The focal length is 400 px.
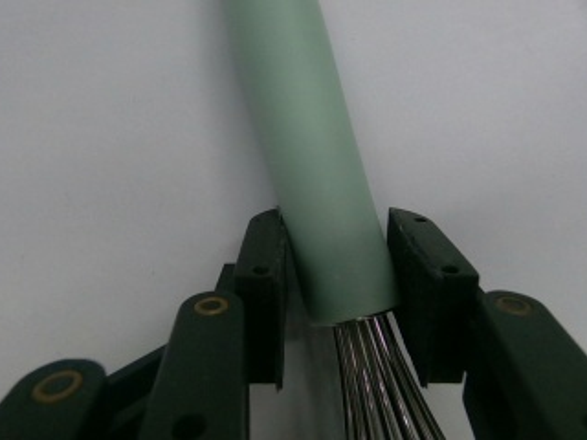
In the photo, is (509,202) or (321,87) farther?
(509,202)

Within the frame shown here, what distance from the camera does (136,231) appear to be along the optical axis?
0.357 feet

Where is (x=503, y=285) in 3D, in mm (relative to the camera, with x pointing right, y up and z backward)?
(62, -19, -117)

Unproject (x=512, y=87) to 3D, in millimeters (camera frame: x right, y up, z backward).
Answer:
(69, 42, -124)

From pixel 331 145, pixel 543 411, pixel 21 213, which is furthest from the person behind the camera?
pixel 21 213

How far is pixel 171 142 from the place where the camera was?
4.42 inches

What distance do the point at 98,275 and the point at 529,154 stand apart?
0.131 metres

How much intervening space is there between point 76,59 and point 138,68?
0.057ft

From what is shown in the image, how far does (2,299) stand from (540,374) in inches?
4.76

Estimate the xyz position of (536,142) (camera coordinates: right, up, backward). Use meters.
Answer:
(0.076, 0.024, -0.123)

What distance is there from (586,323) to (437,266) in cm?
8.1

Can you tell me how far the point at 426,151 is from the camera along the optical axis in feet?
0.391

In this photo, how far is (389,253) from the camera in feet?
0.285

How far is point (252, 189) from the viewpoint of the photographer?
0.113m

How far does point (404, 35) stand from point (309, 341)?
0.316 ft

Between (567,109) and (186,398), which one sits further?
(567,109)

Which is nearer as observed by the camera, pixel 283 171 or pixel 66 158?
pixel 283 171

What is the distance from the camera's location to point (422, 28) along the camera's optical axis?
0.405ft

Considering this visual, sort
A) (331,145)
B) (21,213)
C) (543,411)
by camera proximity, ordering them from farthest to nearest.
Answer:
(21,213) → (331,145) → (543,411)

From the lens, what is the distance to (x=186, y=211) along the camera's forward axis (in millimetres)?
111

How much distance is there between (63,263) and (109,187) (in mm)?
23

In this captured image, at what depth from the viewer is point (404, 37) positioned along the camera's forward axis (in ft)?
0.402

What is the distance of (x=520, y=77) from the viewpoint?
12.5cm
